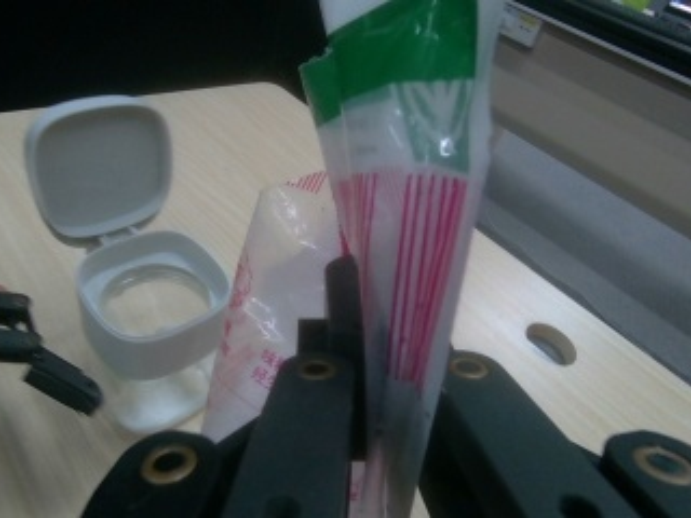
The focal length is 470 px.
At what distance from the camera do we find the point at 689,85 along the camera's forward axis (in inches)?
50.71

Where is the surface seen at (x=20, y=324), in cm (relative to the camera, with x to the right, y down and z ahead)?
(-16.7, 3.4, 23.0)

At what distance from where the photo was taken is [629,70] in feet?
4.46

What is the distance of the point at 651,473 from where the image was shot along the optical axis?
0.183ft

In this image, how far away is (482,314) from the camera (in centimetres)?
45.7

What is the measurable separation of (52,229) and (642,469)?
26.6cm

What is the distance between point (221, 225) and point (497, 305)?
11.13 inches

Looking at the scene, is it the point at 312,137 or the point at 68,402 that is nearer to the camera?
the point at 68,402

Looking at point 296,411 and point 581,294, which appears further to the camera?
point 581,294

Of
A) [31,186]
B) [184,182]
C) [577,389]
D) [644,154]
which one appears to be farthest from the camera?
[644,154]

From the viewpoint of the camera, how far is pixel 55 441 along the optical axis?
27.1 cm

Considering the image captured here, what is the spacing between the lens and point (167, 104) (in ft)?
1.94

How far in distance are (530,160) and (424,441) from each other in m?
2.26

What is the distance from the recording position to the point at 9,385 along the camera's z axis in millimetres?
287

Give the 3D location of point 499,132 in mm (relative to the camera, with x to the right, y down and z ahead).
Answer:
(681, -560, 2118)

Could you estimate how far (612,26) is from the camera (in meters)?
1.21

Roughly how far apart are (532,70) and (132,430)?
156.9 centimetres

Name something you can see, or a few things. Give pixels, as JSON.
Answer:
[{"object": "pouch", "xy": [413, 206]}]
